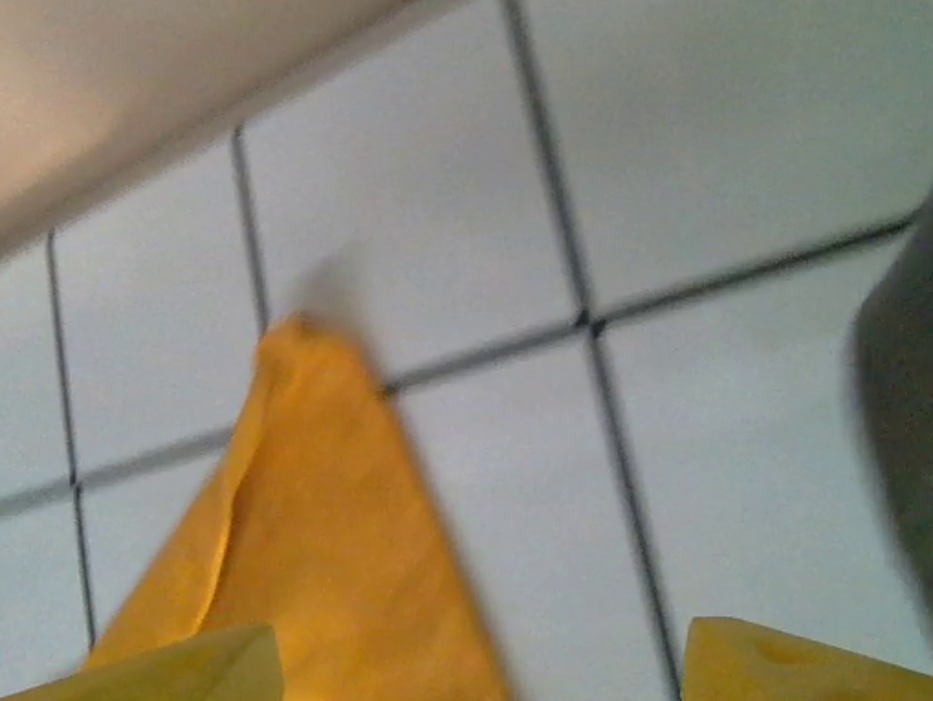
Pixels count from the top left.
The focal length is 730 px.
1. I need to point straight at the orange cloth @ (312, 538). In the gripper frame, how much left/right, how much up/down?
0.047 m to the left, then 0.060 m down
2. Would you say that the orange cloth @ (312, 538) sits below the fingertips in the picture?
no
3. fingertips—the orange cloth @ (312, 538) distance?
0.126 m
